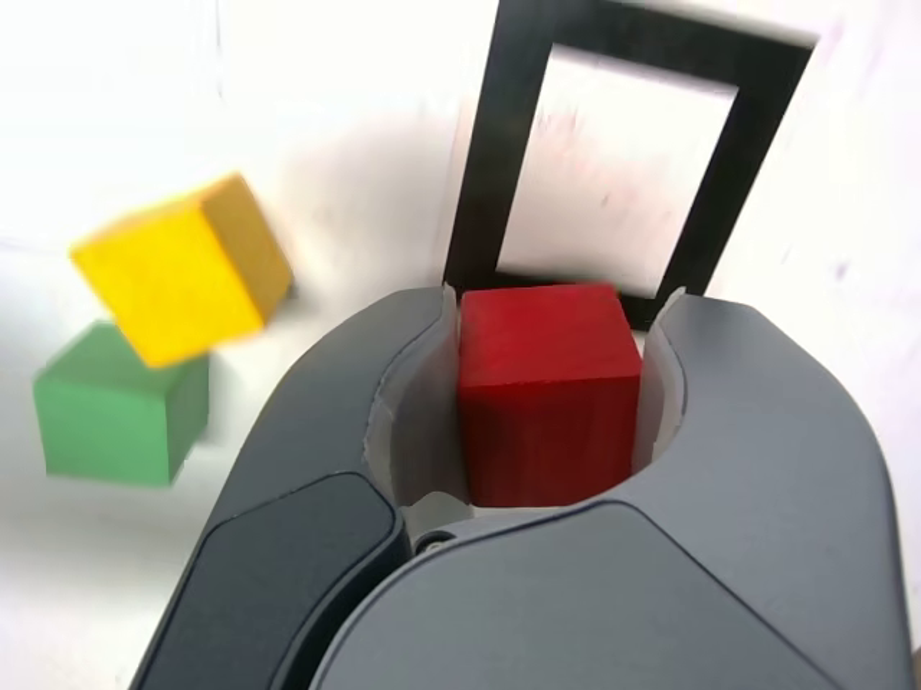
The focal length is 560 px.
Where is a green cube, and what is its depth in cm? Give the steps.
Position in the image: (120, 420)
Edges: (34, 393), (207, 413)
Span in the image = sqrt((207 - 34)**2 + (413 - 393)**2) = 174 px
True span ~ 5.6 cm
Distance from the camera = focal length * true span / span in the image = 560 * 5.6 / 174 = 18.0 cm
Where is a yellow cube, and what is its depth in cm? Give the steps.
Position in the image: (190, 272)
Edges: (112, 313), (270, 234)
Span in the image = sqrt((270 - 112)**2 + (313 - 234)**2) = 177 px
True span ~ 5.2 cm
Distance from the camera = focal length * true span / span in the image = 560 * 5.2 / 177 = 16.5 cm
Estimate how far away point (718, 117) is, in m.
0.178
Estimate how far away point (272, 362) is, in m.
0.215
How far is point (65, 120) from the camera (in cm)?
17.0
